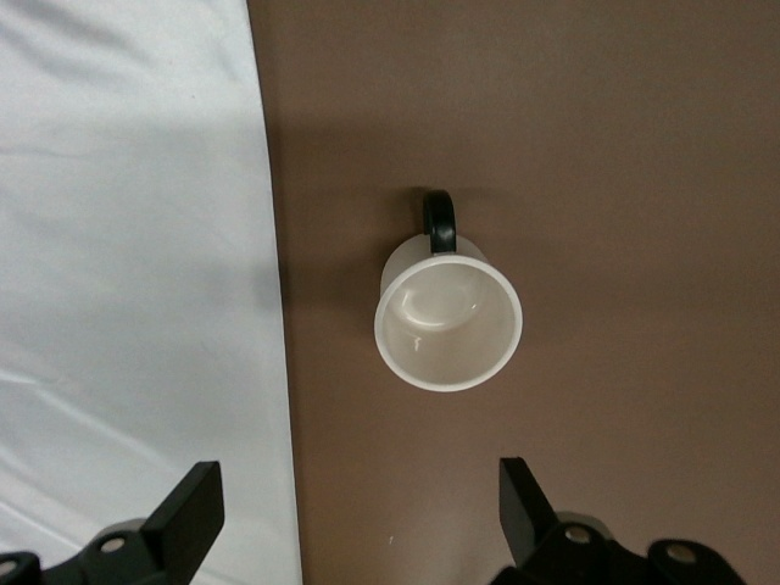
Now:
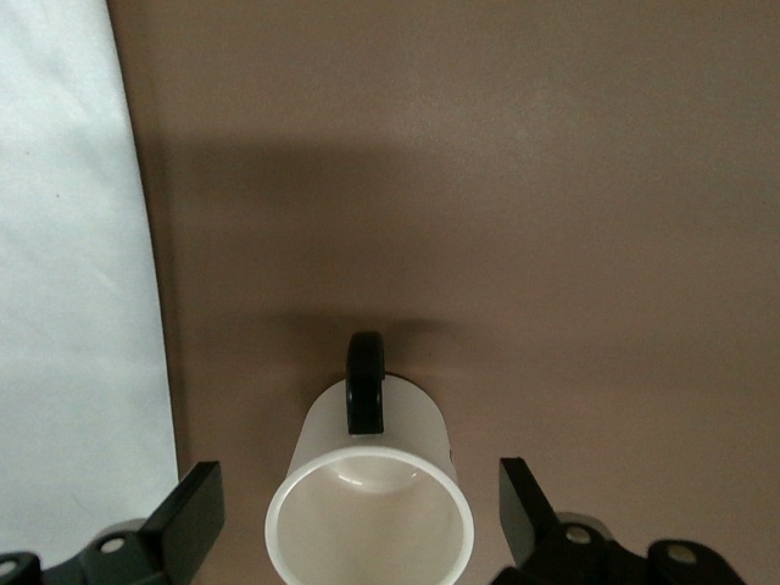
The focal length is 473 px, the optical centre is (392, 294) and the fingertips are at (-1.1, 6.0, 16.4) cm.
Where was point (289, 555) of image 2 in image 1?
[390, 349]
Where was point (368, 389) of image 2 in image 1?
[445, 221]
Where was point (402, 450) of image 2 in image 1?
[472, 259]
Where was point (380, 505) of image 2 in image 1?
[443, 336]
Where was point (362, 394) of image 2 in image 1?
[441, 222]
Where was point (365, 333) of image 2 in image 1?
[435, 191]
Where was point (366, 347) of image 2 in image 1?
[439, 198]
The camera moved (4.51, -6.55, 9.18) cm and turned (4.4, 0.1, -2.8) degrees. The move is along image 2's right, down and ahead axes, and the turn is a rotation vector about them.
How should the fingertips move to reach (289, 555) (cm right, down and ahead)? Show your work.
Match in image 1: (390, 349)
Lens distortion: small
With the camera's turn undone = (390, 349) rotated by (-4.4, -0.1, 2.8) degrees = (386, 386)
Disparity in y = 386 − 555 = -169 px
Pixels from centre = 386 − 294 = 92 px
Depth = (focal length × move down − pixels from centre × move ahead) ÷ disparity = (473 × (-6.55) − 92 × 9.18) ÷ (-169) = (-3098.15 − 844.56) ÷ (-169) = -3942.71 ÷ (-169) = 23.3 cm
Right of the camera = (x − centre x) × depth ÷ focal length = (289 − 392) × 23.3 ÷ 473 = -5.1 cm
Down from the camera = (y − centre y) × depth ÷ focal length = (555 − 294) × 23.3 ÷ 473 = 12.9 cm
From the fingertips = (right, down, depth) − fingertips = (-5.1, 12.9, 23.3) − (-1.1, 6.0, 16.4) = (-4.0, 6.9, 6.9) cm
Between the fingers? no
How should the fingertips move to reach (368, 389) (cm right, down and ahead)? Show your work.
Match in image 1: (445, 221)
Lens distortion: small
With the camera's turn undone = (445, 221) rotated by (-4.4, -0.1, 2.8) degrees = (446, 260)
Disparity in y = 260 − 389 = -129 px
Pixels from centre = 260 − 294 = -34 px
Depth = (focal length × move down − pixels from centre × move ahead) ÷ disparity = (473 × (-6.55) − (-34) × 9.18) ÷ (-129) = (-3098.15 − (-312.12)) ÷ (-129) = -2786.03 ÷ (-129) = 21.6 cm
Right of the camera = (x − centre x) × depth ÷ focal length = (368 − 392) × 21.6 ÷ 473 = -1.1 cm
Down from the camera = (y − centre y) × depth ÷ focal length = (389 − 294) × 21.6 ÷ 473 = 4.3 cm
From the fingertips = (right, down, depth) − fingertips = (-1.1, 4.3, 21.6) − (-1.1, 6.0, 16.4) = (0.0, -1.7, 5.2) cm
Between the fingers? no
